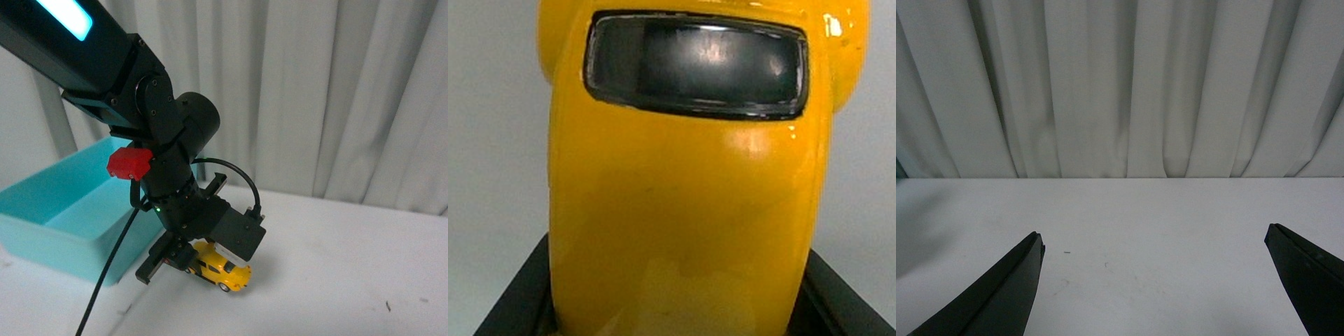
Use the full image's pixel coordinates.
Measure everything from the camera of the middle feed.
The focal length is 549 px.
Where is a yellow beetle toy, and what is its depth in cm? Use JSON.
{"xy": [699, 198], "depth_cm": 6.6}
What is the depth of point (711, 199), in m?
0.066
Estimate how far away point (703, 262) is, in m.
0.069
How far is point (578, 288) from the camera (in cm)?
7.3
